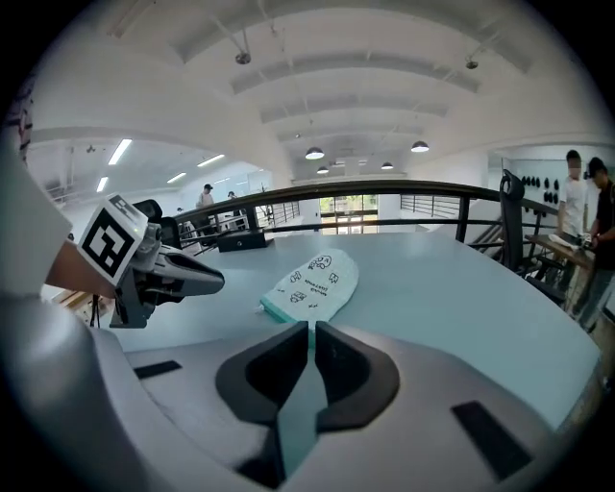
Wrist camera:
**From this vantage point, how far off is the pouch at (312, 282), in mm? Reply in plain English.**
274 mm or so.

**Can you estimate how long the pouch at (312, 282) is, in mm? Reply in plain English.**
I'd put the pouch at (312, 282) at 182 mm.

